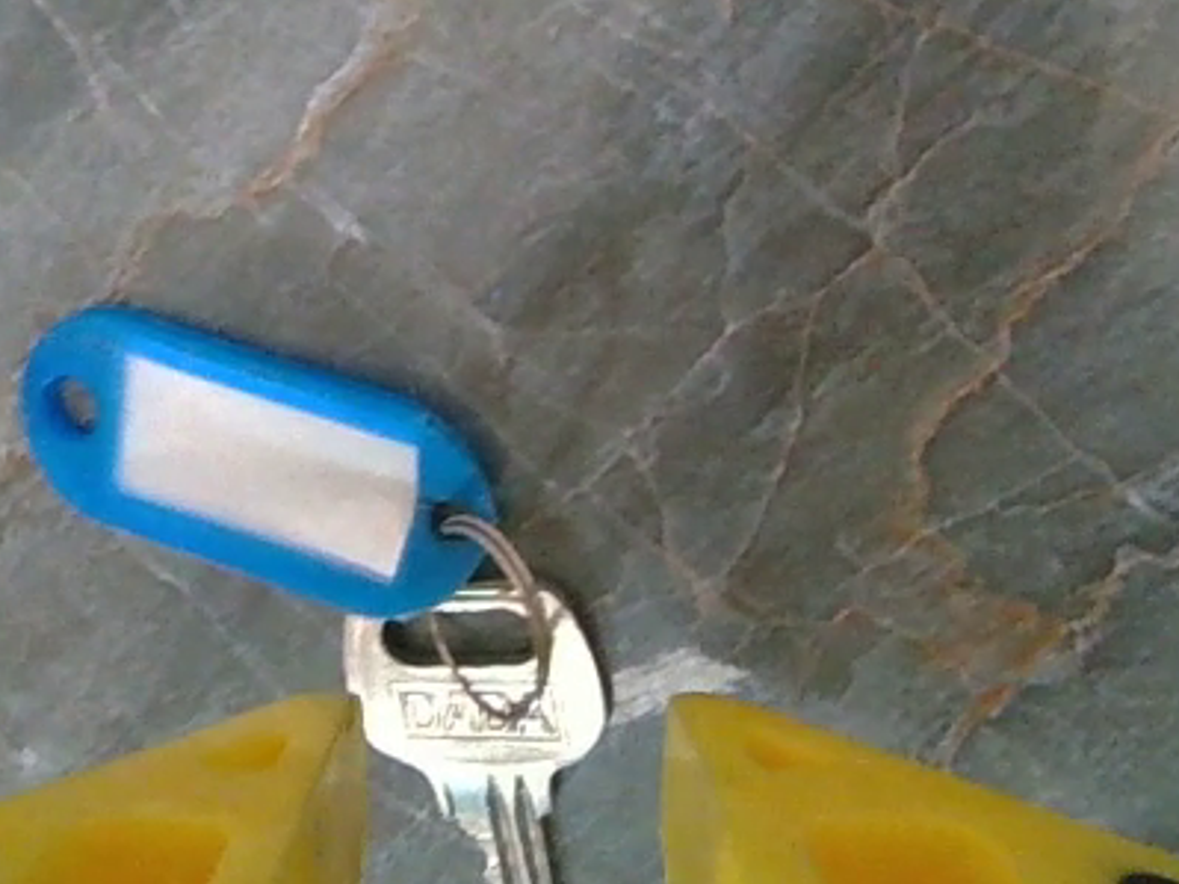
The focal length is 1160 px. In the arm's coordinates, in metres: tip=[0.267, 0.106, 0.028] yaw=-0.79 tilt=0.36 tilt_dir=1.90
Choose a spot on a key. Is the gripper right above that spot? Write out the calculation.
Key: at (497, 752)
Going straight down, the gripper lands at: (562, 662)
Error right in the picture: about -0.006 m
Error up in the picture: about -0.011 m
Picture right, in the arm's axes = (cos(yaw), sin(yaw)) = (cos(-0.79), sin(-0.79)) = (0.704, -0.710)
Picture up, in the arm's axes = (-sin(yaw), cos(yaw)) = (0.710, 0.704)
Move = error right * picture right + error up * picture up = -0.006 * (0.704, -0.710) + (-0.011) * (0.710, 0.704) = (-0.012, -0.003) m
Target = tip + move = (0.267, 0.106) + (-0.012, -0.003) = (0.255, 0.103) m
Distance to move = sqrt((-0.012)^2 + (-0.003)^2) = 0.012 m
Lined up (within 0.02 m)? 0.012 < 0.02, so yes
